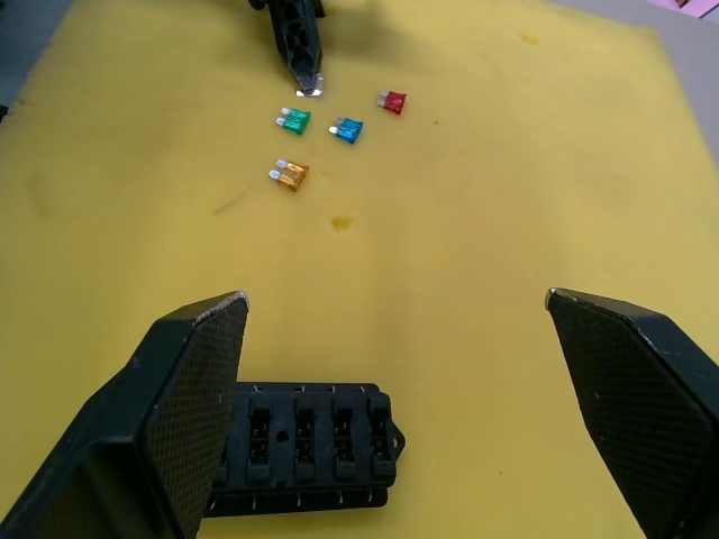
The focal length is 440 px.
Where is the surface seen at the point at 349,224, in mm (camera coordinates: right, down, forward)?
(-6, -25, 257)

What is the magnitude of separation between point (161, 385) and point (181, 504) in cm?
2.0

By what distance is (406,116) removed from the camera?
0.31 metres

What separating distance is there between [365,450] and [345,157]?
17.7 cm

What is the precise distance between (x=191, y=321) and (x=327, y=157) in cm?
21.5

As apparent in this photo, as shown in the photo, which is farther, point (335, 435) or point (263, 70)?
point (263, 70)

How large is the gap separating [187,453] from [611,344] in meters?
0.07

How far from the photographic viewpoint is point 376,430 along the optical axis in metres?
0.18

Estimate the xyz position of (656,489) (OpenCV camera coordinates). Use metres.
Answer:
(0.046, 0.035, 0.068)

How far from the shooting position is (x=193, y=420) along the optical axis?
0.07 meters

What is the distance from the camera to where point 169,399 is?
0.203ft

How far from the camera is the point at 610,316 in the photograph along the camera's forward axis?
7.7cm

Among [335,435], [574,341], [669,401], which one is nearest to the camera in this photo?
[669,401]

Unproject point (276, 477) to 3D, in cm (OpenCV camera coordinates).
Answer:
(-3.1, 7.8, 16.2)

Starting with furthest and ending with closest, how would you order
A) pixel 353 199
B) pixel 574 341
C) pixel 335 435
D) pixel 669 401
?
1. pixel 353 199
2. pixel 335 435
3. pixel 574 341
4. pixel 669 401

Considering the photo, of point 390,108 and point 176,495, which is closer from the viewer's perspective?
point 176,495

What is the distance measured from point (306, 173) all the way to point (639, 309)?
0.699 feet

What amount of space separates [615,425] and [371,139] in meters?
0.24

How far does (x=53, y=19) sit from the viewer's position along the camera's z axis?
0.27 meters

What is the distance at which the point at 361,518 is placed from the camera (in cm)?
18.7

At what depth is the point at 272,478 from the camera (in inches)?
6.36

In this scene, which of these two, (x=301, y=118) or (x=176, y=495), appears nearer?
(x=176, y=495)

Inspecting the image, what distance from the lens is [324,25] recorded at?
331 millimetres
